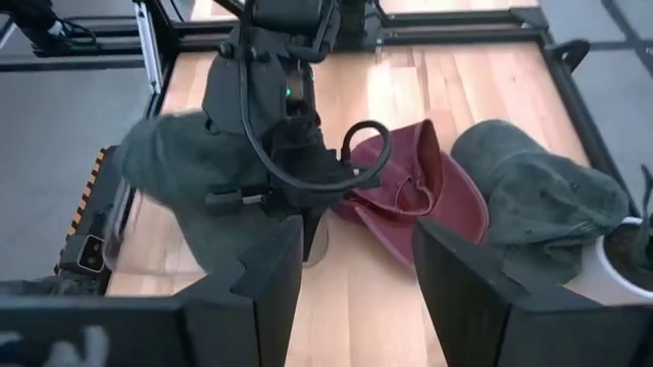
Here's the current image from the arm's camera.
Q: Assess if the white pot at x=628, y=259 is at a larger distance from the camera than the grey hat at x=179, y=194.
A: yes
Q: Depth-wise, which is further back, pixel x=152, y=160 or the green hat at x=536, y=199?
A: the green hat at x=536, y=199
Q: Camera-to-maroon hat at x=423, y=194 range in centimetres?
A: 47.8 centimeters
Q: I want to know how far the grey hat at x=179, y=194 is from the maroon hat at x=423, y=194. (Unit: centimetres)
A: 32.9 centimeters
